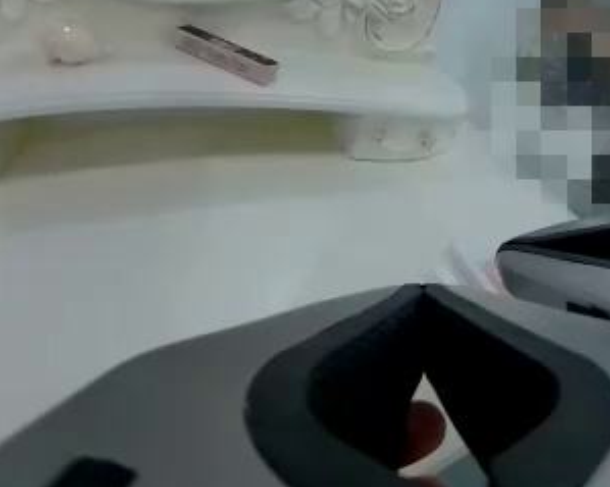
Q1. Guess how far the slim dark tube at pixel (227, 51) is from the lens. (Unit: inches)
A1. The z-distance from the camera to the slim dark tube at pixel (227, 51) is 10 in.

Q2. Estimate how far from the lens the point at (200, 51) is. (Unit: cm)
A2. The distance between the lens and the point at (200, 51) is 28 cm.

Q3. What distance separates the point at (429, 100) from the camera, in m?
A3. The distance between the lens and the point at (429, 100) is 0.31 m.

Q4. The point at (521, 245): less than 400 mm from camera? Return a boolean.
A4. True

